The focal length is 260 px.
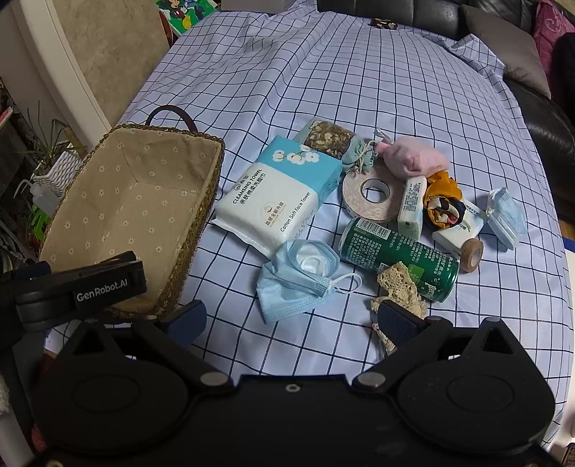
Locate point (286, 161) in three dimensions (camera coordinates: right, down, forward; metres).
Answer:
(-0.011, -0.094, 0.327)

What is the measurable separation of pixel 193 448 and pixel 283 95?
0.504 m

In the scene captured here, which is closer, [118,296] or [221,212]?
[118,296]

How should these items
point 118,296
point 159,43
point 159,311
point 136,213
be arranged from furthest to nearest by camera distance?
point 159,43 > point 136,213 > point 159,311 > point 118,296

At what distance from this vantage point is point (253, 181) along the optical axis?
1.035 feet

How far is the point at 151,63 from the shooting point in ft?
1.858

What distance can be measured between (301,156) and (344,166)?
6.5 cm

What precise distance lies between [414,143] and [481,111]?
1.009 ft

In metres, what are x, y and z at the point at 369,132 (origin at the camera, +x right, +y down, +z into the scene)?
(0.121, -0.170, 0.402)

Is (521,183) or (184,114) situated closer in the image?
(184,114)

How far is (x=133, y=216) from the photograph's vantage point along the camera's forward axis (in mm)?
331

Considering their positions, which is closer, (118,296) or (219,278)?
(118,296)

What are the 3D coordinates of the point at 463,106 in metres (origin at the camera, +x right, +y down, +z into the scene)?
(0.352, -0.274, 0.431)

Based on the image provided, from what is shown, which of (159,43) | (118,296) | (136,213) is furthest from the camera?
(159,43)

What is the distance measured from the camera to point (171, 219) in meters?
0.339

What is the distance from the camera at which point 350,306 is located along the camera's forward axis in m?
0.292

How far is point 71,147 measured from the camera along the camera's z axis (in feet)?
1.579

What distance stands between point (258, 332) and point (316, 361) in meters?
0.070

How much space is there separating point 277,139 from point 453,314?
0.320 meters

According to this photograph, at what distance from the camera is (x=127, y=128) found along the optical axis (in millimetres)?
295

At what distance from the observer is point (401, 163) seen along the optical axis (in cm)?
30.8

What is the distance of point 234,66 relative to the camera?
0.458 meters

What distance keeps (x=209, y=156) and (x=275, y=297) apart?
0.626ft
